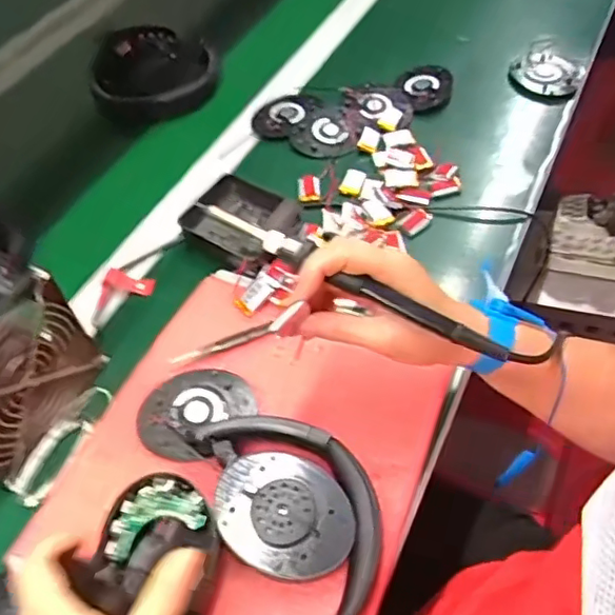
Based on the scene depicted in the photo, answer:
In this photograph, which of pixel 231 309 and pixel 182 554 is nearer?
pixel 182 554

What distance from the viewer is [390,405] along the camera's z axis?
46.7 centimetres

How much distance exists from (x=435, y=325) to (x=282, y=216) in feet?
0.766

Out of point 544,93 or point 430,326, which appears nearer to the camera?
point 430,326

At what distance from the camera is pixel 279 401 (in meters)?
0.475

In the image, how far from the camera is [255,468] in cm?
40.0

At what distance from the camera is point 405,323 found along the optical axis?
0.371 metres

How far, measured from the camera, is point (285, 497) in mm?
386

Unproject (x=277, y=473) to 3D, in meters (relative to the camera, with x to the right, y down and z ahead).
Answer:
(-0.019, 0.108, 0.398)

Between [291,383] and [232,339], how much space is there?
60mm

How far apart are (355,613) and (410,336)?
0.163 meters

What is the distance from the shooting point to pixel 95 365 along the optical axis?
49.6 cm

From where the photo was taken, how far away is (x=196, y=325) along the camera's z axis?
51.1 cm

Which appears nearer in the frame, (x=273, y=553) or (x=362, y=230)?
(x=273, y=553)

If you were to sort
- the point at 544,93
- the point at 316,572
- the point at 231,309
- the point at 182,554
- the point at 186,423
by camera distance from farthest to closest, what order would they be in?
the point at 544,93 > the point at 231,309 > the point at 186,423 > the point at 316,572 > the point at 182,554

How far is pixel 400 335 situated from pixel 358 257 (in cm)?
5.6

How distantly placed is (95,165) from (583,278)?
61.2 centimetres

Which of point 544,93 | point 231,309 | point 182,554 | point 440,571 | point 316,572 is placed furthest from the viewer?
point 544,93

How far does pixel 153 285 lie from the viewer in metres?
0.556

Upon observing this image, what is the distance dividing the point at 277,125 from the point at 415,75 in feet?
0.595

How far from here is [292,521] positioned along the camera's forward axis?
376 millimetres

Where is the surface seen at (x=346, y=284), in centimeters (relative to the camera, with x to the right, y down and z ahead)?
(2.4, -1.4, 37.5)

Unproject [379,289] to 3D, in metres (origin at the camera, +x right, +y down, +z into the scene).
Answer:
(0.044, -0.011, 0.376)
